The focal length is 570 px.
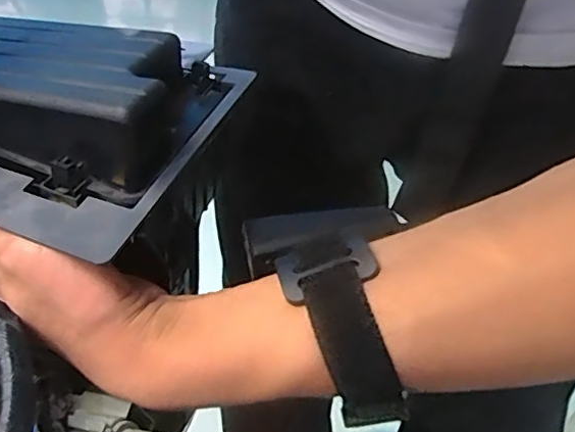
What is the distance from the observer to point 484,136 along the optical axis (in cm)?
41.9

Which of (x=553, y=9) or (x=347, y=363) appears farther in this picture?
(x=553, y=9)

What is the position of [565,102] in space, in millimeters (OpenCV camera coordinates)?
(177, -77, 408)

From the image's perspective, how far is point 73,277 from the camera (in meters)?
0.215

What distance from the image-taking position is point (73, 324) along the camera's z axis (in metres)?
0.214

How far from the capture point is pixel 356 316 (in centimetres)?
20.6

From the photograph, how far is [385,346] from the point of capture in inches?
7.92

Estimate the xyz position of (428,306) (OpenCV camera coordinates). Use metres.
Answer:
(0.043, 0.028, 0.198)

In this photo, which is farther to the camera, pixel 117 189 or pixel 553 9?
pixel 553 9

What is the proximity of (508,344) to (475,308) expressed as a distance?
0.58 inches

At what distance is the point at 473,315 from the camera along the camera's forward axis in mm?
193

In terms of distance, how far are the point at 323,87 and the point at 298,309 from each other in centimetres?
27.3

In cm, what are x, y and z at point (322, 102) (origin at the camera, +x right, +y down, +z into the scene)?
(2.5, -9.1, 45.5)

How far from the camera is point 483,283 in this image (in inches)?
7.63

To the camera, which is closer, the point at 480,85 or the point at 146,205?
the point at 146,205

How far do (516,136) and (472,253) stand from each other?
244 mm

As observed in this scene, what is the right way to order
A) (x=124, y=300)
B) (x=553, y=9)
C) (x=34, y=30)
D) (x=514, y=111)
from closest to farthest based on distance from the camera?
(x=124, y=300)
(x=34, y=30)
(x=553, y=9)
(x=514, y=111)

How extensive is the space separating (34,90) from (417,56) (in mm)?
269

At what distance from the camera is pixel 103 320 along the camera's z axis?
215 mm

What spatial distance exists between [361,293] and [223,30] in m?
0.340

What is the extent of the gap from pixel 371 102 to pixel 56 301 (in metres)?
0.294

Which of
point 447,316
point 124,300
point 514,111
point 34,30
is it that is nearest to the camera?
point 447,316

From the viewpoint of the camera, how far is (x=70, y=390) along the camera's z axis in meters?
0.229
